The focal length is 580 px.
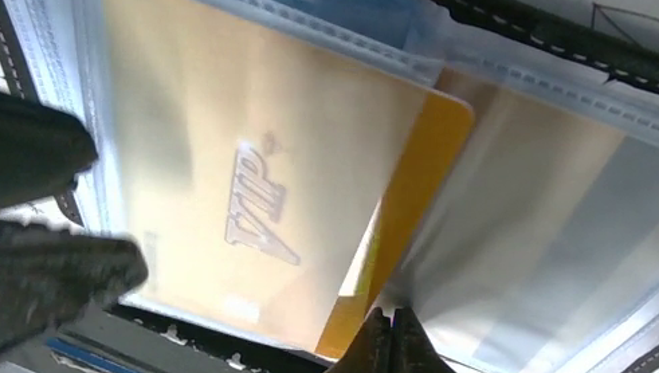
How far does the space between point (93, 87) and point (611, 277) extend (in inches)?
4.16

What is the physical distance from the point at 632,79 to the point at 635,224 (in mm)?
27

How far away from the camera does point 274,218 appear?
0.124m

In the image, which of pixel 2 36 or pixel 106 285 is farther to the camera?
pixel 2 36

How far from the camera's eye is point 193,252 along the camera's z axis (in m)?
0.143

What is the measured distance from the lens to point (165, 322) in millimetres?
224

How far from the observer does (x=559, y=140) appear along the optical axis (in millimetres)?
88

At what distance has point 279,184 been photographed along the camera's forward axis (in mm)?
116

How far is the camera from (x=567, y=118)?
86 mm

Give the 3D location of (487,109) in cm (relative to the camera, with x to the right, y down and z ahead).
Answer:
(2.5, -1.2, 9.0)

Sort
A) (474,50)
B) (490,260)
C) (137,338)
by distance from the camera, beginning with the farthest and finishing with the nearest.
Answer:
(137,338) → (490,260) → (474,50)

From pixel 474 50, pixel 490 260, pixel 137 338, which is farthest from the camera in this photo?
pixel 137 338

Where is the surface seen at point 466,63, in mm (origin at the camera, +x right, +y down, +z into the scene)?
(21, -18, 87)

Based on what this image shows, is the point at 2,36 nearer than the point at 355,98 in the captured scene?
No

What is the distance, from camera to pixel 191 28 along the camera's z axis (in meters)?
0.101

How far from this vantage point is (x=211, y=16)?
97mm

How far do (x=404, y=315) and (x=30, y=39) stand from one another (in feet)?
0.309

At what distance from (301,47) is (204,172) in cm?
4.0

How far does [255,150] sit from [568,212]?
5.8 centimetres

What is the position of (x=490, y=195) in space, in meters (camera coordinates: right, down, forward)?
(0.029, 0.002, 0.101)

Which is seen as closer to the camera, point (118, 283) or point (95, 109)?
point (118, 283)

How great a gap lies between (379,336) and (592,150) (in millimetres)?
57

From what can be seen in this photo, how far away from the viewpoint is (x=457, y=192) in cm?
10.3
